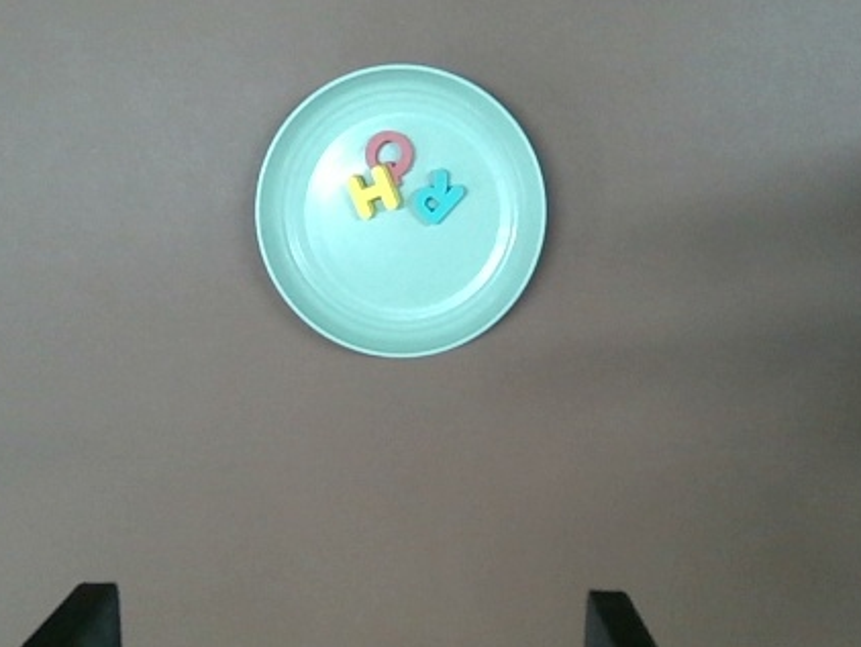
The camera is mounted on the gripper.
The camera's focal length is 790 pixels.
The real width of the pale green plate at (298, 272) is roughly 8 inches.
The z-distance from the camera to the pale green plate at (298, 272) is 22 inches.
